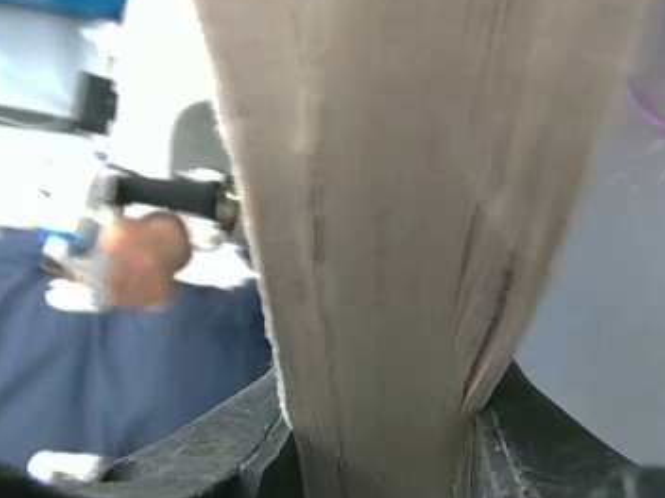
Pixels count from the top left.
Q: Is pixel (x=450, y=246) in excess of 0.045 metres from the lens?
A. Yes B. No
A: A
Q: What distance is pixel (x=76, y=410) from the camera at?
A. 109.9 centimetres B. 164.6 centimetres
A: A
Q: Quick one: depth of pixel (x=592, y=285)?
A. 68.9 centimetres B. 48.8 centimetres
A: B
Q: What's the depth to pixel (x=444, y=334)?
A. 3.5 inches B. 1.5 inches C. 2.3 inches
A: A
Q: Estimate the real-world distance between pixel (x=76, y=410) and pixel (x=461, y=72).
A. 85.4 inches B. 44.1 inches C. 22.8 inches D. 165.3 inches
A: B
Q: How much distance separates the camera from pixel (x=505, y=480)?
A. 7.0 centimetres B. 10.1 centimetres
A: A
